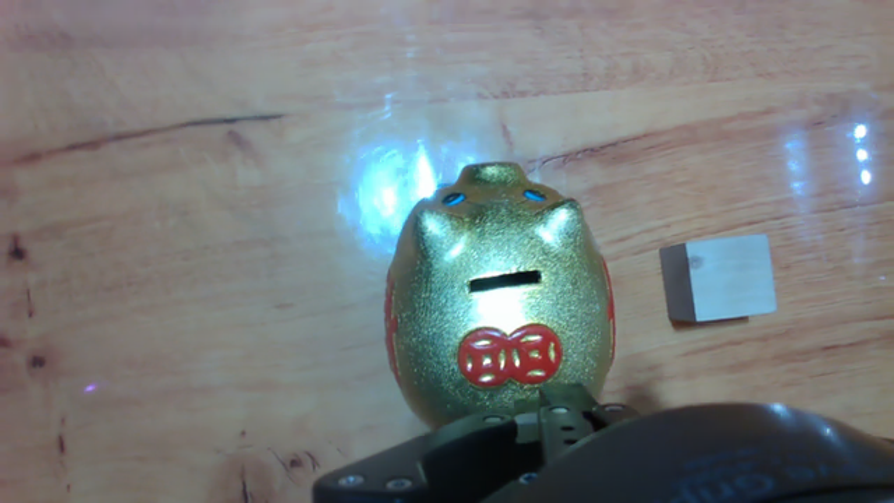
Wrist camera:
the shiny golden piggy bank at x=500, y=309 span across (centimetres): 12.0
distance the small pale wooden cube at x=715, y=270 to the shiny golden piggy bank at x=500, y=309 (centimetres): 15.7
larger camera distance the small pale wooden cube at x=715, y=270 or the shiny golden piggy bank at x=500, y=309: small pale wooden cube
